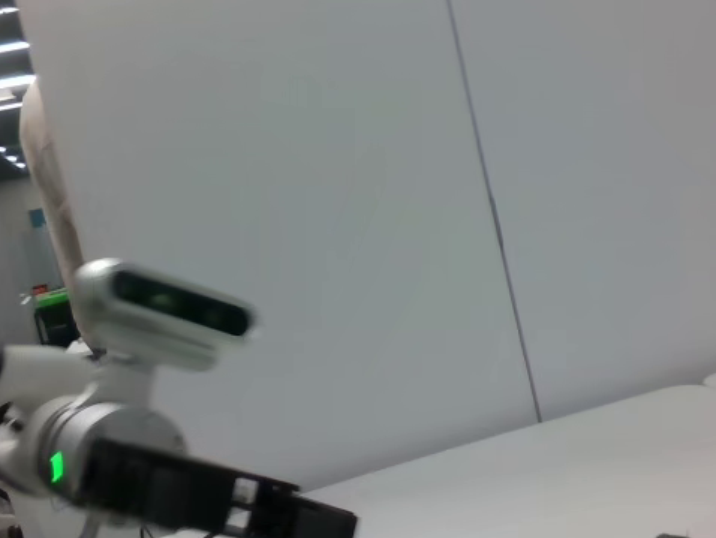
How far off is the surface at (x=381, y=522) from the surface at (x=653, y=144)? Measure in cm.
approx. 49.3 centimetres
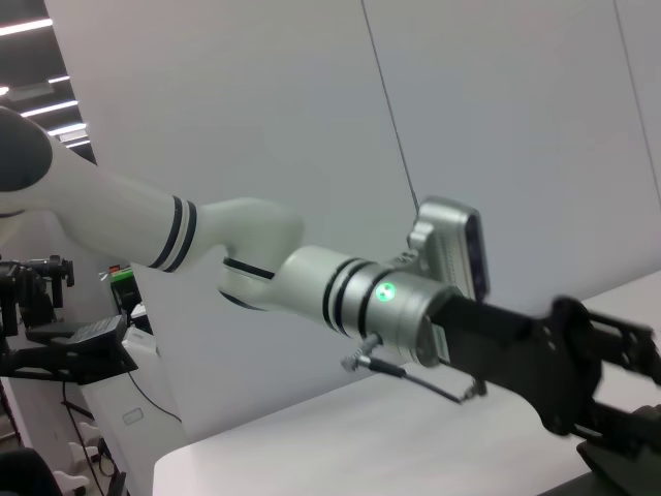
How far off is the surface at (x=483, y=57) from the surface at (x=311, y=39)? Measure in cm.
approx. 25.7 centimetres
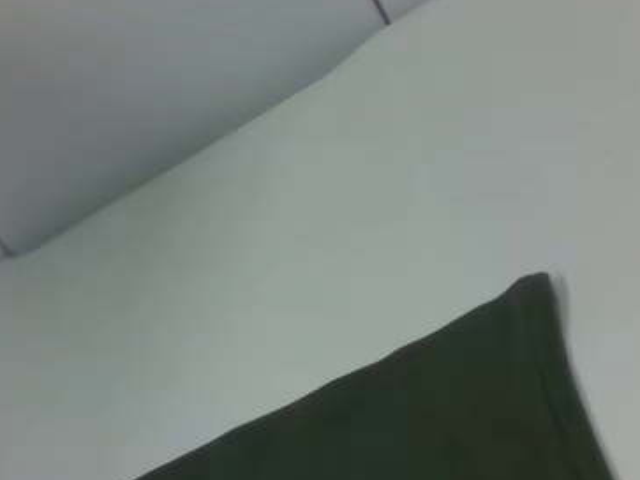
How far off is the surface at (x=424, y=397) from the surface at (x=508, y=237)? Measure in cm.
approx. 10.7 centimetres
